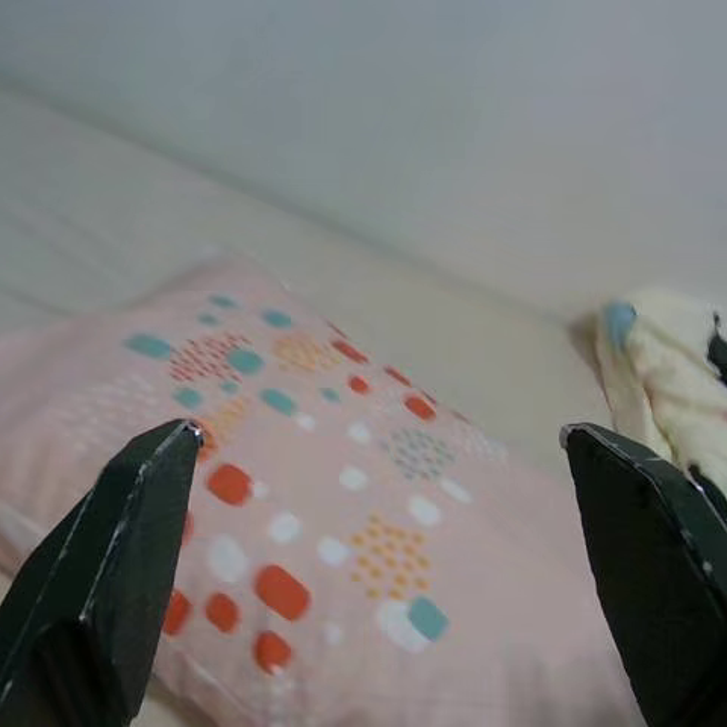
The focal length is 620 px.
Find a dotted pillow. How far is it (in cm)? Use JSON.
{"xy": [311, 502], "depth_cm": 41.8}
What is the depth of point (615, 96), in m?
0.851
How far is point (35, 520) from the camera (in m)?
0.406
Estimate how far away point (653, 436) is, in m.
0.843
